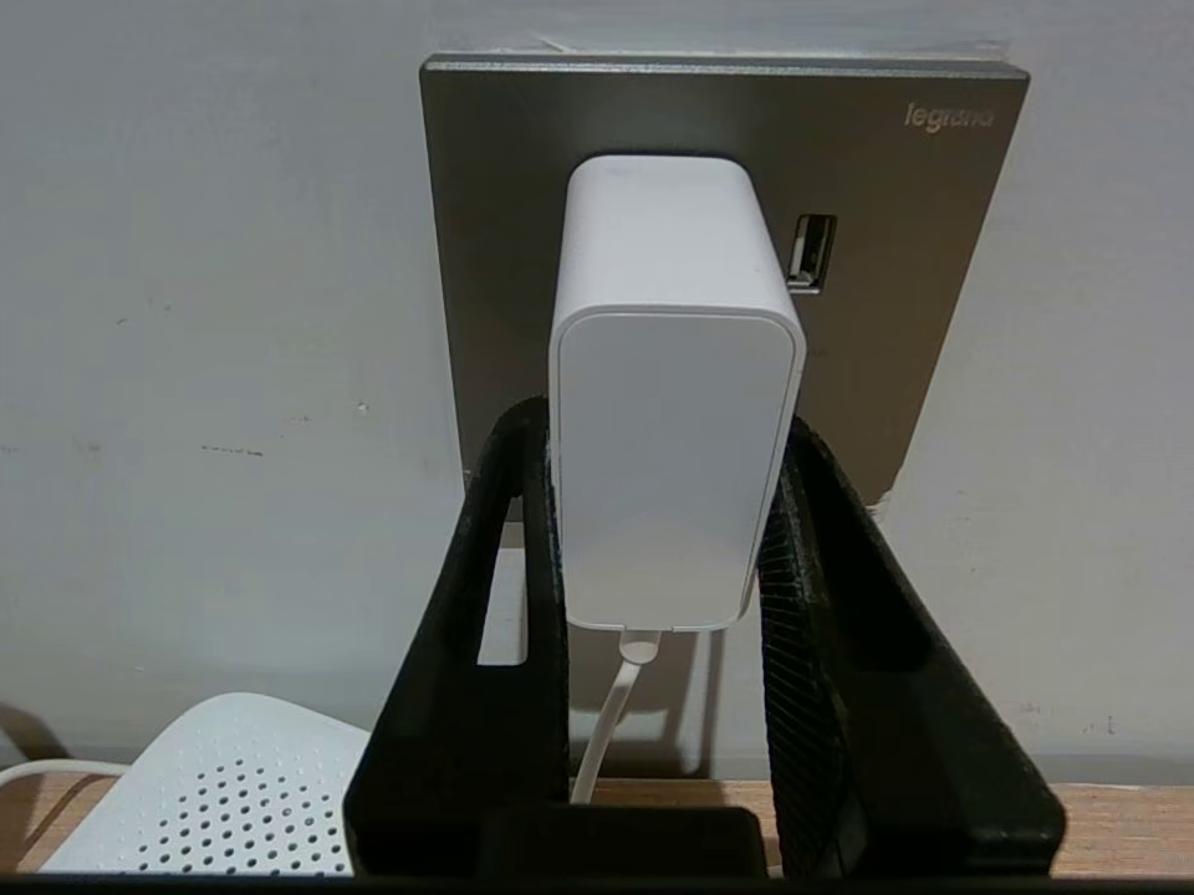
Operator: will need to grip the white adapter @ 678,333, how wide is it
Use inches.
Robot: ~1.1 inches
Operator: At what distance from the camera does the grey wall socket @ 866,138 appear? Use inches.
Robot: ~4.7 inches
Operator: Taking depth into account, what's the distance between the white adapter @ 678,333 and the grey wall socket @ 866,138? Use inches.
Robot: ~2.2 inches
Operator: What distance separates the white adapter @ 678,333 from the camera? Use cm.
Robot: ~8.8 centimetres
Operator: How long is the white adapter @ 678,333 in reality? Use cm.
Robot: ~6.9 centimetres
